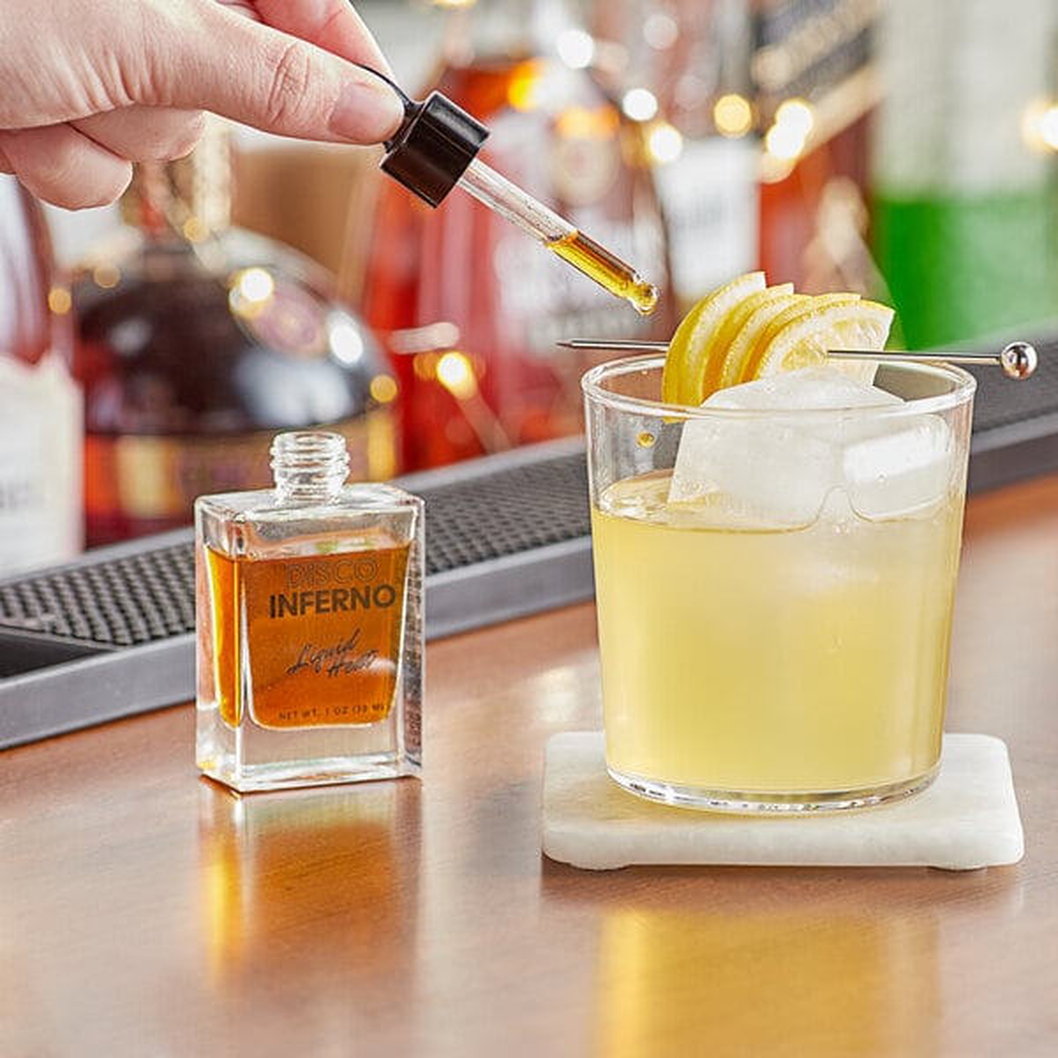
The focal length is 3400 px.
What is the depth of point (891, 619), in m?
0.717
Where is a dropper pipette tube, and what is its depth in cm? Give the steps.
Position in the image: (459, 163)
Opposite edges: (364, 67), (656, 304)
Span in the image = sqrt((656 - 364)^2 + (304 - 67)^2) = 376 px
True span ≈ 8.2 cm
Depth = focal length * true span / span in the image = 3400 * 8.2 / 376 = 74.1 cm
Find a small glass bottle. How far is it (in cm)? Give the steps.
Position in the image: (309, 626)
Opposite edges: (305, 785), (316, 432)
Span in the image = sqrt((316 - 305)^2 + (785 - 432)^2) = 353 px
True span ≈ 8.0 cm
Depth = focal length * true span / span in the image = 3400 * 8.0 / 353 = 77.1 cm
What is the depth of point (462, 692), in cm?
85.3
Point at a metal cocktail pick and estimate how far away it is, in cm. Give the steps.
Position in the image: (1005, 357)
Opposite edges: (558, 342), (1037, 360)
Span in the image = sqrt((1037 - 558)^2 + (360 - 342)^2) = 479 px
True span ≈ 10.1 cm
Depth = focal length * true span / span in the image = 3400 * 10.1 / 479 = 71.7 cm
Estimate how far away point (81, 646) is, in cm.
84.5
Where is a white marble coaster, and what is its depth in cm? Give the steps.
Position in the image: (812, 838)
Opposite edges: (543, 817), (1020, 820)
Span in the image = sqrt((1020 - 543)^2 + (820 - 817)^2) = 477 px
True span ≈ 10.0 cm
Depth = focal length * true span / span in the image = 3400 * 10.0 / 477 = 71.3 cm
